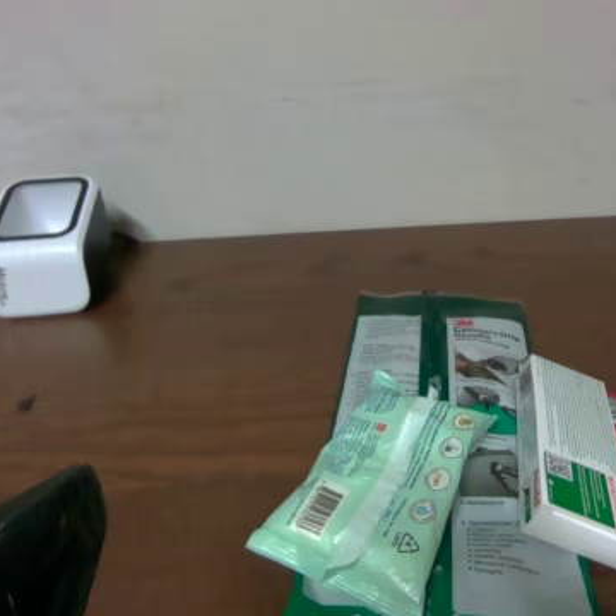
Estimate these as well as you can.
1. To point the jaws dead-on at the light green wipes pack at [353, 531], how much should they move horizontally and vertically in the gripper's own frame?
1.0 cm left / 12.6 cm down
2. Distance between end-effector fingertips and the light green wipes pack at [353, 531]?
about 17.1 cm
